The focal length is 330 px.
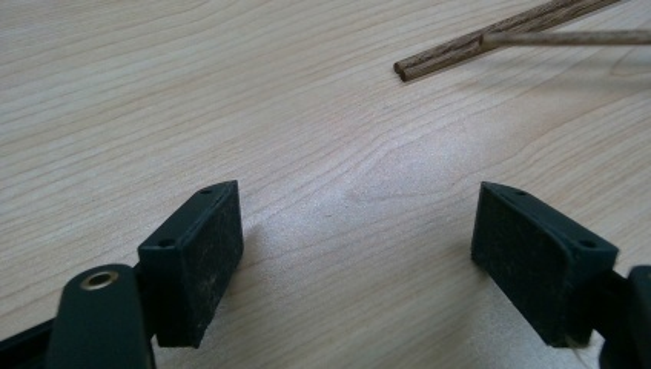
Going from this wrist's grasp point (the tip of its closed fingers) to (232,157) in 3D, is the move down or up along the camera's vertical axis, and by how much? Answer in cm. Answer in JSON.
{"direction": "up", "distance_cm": 1.7}

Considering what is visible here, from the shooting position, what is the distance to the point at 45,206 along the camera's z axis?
0.371 ft

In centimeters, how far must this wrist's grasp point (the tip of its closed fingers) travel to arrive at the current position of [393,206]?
1.4

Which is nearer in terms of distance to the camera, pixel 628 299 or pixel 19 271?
pixel 628 299

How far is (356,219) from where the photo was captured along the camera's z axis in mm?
112

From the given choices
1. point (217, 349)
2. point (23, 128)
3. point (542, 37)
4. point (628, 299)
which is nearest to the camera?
point (628, 299)

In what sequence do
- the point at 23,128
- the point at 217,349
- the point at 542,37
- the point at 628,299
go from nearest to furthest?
the point at 628,299
the point at 217,349
the point at 23,128
the point at 542,37

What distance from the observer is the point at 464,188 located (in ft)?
0.385

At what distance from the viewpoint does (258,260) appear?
0.105 m

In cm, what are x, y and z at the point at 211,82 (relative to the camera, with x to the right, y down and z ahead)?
(-4.9, -4.3, 14.1)

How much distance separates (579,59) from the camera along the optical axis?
14.9 cm

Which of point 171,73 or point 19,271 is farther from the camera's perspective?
point 171,73

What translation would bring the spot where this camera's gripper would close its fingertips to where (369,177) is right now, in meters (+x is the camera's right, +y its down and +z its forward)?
(0.006, -0.010, 0.006)

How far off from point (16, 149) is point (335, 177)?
12.0 centimetres

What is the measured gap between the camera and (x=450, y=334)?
0.312 ft

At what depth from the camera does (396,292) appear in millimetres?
100

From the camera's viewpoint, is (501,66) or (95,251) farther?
(501,66)

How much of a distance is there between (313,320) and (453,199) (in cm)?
6.2

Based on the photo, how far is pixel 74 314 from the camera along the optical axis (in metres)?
0.052

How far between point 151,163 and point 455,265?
0.111 m

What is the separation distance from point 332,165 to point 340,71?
0.157ft

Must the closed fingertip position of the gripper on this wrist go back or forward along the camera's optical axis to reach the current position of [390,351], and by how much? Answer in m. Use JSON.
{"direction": "back", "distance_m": 0.021}

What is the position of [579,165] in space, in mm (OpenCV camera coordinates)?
(94, -7, 122)

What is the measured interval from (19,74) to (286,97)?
0.116 m

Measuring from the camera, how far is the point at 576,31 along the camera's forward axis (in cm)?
15.7

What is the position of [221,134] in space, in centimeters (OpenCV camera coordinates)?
(-4.0, -1.9, 12.8)

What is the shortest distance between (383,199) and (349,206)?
0.012 metres
